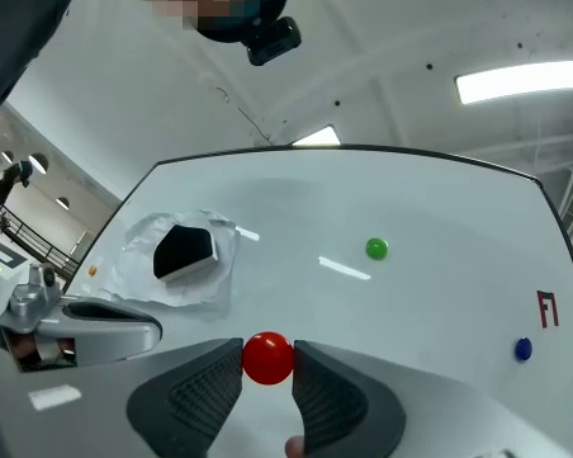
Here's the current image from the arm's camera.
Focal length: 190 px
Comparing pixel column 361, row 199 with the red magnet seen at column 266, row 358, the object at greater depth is pixel column 361, row 199.
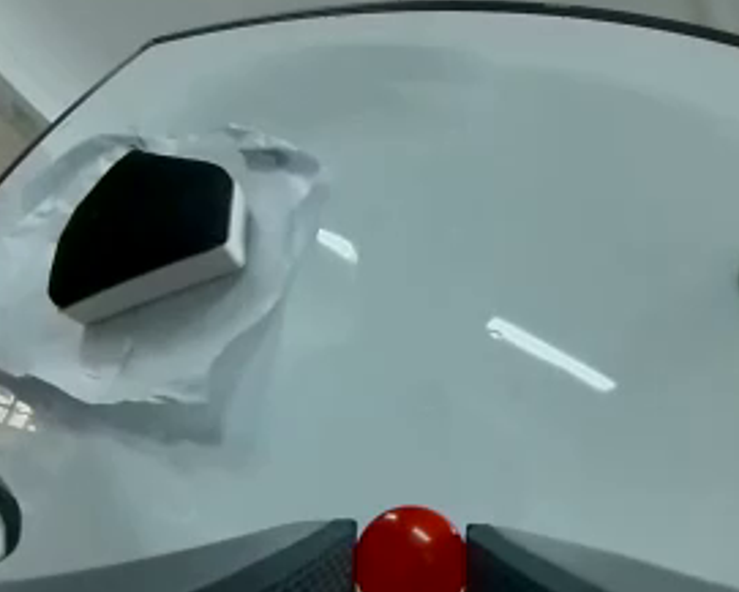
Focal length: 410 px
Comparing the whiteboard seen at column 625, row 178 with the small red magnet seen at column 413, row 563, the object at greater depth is the whiteboard.
